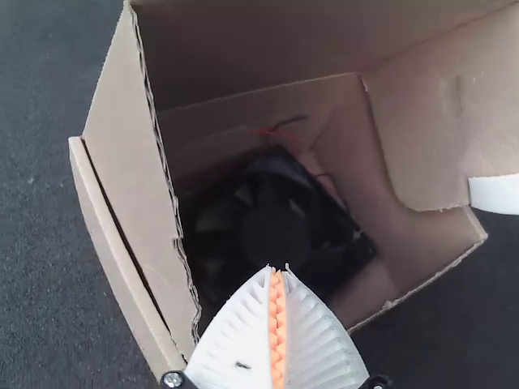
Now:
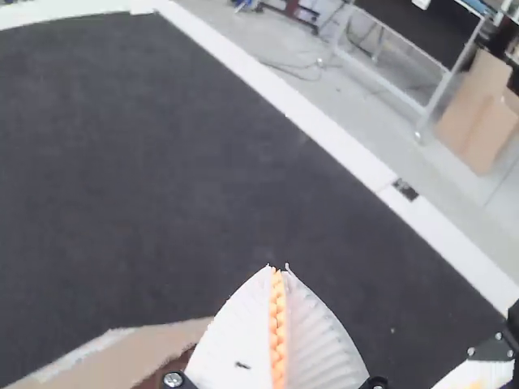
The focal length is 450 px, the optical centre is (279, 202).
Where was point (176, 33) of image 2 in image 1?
out of view
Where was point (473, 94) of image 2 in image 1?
out of view
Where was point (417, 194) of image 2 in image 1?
out of view
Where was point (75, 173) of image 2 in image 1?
out of view
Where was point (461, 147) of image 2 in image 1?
out of view
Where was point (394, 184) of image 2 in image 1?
out of view
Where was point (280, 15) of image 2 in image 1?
out of view
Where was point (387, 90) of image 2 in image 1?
out of view
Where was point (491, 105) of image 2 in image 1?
out of view
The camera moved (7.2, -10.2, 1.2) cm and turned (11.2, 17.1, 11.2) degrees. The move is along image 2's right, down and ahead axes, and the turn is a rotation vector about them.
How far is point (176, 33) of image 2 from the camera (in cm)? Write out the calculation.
Match in image 1: out of view, so can't triangulate
Estimated depth ≈ 82.6 cm
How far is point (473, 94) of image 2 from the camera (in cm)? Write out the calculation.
Match in image 1: out of view, so can't triangulate
Estimated depth ≈ 295.5 cm
